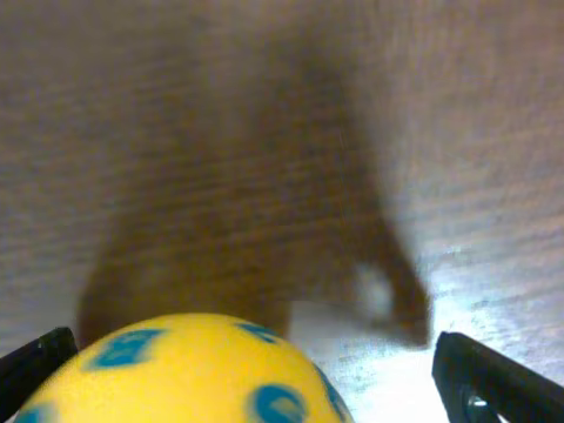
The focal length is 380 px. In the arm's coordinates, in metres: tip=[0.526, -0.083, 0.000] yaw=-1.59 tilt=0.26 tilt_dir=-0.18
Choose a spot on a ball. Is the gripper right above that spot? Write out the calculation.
Ball: pixel (187, 368)
Spot straight below the gripper: (259, 334)
Offset right in the image ≈ -0.012 m
Offset up in the image ≈ 0.017 m, after correcting for the viewing angle (in raw pixels, the point is below the landing spot)
Image right, in the arm's axes = (cos(yaw), sin(yaw)) = (cos(-1.59), sin(-1.59)) = (-0.019, -1.000)
Image up, in the arm's axes = (-sin(yaw), cos(yaw)) = (1.000, -0.019)
Move = offset right · image right + offset up · image up = -0.012 · (-0.019, -1.000) + 0.017 · (1.000, -0.019) = (0.017, 0.012) m
Target = tip + move = (0.526, -0.083) + (0.017, 0.012) = (0.543, -0.071) m
Distance to move = √(0.017² + 0.012²) = 0.021 m
Lined up (within 0.02 m)? 0.021 ≥ 0.02, so no
